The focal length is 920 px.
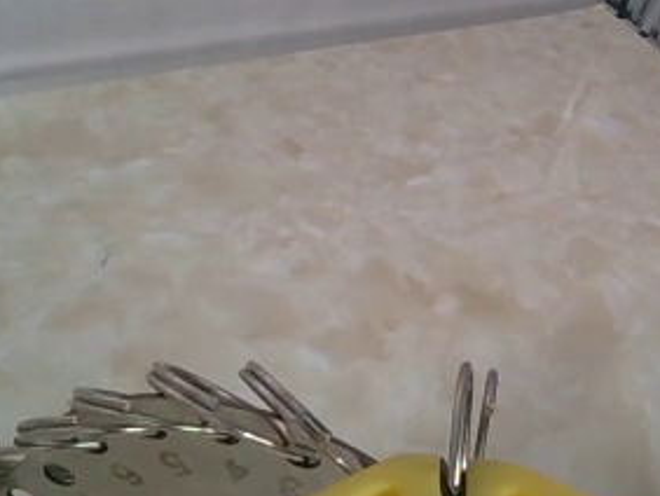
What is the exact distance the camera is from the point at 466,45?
2.136 ft

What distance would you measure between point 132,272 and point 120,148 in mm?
87

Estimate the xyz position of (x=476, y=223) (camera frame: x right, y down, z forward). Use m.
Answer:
(0.082, -0.014, 0.511)

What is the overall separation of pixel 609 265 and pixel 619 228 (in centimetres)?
3.8

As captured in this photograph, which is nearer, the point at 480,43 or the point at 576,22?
the point at 480,43

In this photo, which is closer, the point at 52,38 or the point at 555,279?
the point at 555,279

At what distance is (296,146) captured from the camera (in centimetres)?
52.2

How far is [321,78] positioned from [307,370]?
22.9cm

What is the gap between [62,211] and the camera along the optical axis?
44.8cm

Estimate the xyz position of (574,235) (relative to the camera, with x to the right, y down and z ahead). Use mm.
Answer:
(141, -7, 521)

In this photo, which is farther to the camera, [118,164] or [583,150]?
[583,150]

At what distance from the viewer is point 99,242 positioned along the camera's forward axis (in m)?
0.440

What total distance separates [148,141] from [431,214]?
0.511ft

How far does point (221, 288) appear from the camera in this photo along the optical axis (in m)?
0.435

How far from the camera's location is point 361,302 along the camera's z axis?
44.8cm

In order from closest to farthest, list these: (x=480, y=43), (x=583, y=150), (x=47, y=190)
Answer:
(x=47, y=190), (x=583, y=150), (x=480, y=43)

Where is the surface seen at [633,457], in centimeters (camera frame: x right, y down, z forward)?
(13.9, 9.6, 41.6)

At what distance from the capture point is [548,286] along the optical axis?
486mm

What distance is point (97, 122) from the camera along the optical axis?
498mm

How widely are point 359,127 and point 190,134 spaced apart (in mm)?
101

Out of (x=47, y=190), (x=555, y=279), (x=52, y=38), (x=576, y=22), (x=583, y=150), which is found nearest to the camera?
(x=47, y=190)

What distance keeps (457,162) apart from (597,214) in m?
0.090

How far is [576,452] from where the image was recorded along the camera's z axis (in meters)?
0.410
